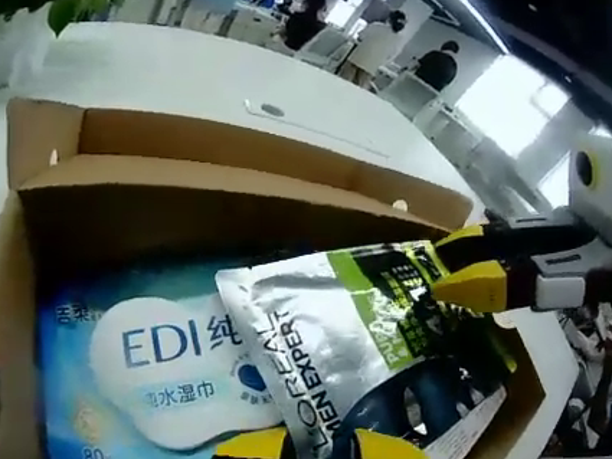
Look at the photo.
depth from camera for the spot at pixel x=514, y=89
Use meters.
Estimated at 3.733 meters.
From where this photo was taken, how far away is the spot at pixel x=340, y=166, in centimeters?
33.6 centimeters, roughly.
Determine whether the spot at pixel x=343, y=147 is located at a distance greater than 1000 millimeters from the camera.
No
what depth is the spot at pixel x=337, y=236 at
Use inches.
Looks like 7.0 inches.
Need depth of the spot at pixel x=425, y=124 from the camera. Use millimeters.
It's 3856 millimeters away.
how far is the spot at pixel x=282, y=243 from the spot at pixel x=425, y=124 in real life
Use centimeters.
Just about 432.2 centimeters.
